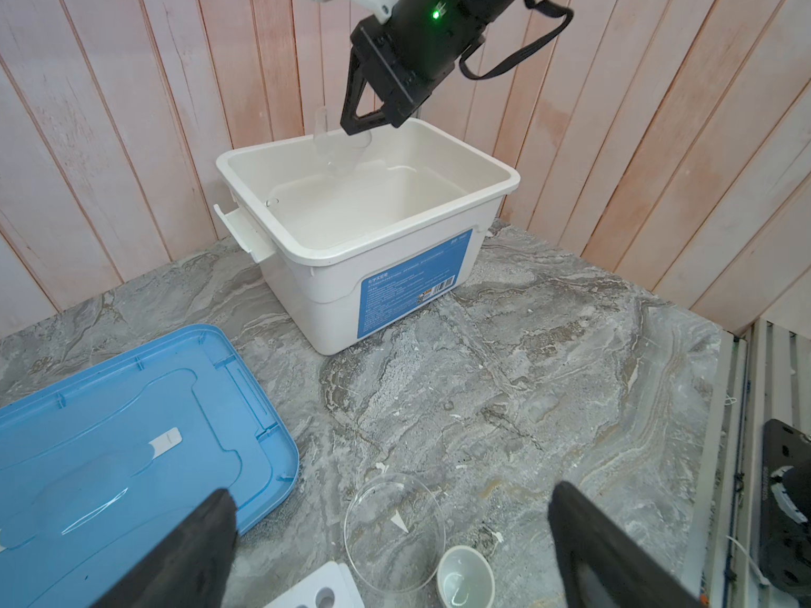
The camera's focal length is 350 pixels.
> If the blue lid @ (39, 499) is the target, which direction of camera turn would correct the aim, right or left?
left
> Should a rope on the blue lid @ (39, 499) be pulled rightwards to centre it in the frame?
yes
